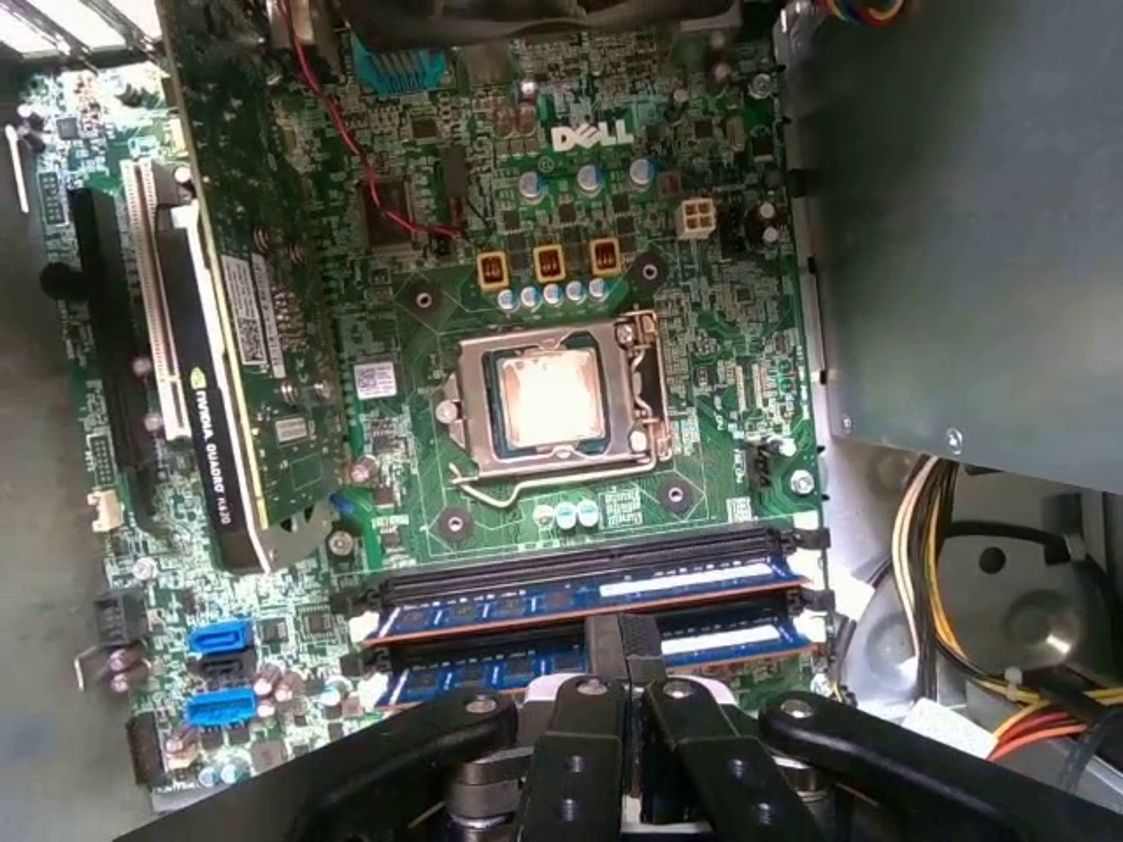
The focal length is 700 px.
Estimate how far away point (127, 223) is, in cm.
22.3
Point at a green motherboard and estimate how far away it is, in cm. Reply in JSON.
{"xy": [599, 171], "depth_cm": 22.3}
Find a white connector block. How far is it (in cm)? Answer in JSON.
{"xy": [695, 218], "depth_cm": 21.9}
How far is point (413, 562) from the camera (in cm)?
23.6
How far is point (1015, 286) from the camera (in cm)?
14.1
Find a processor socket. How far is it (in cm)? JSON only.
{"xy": [567, 402], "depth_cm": 22.8}
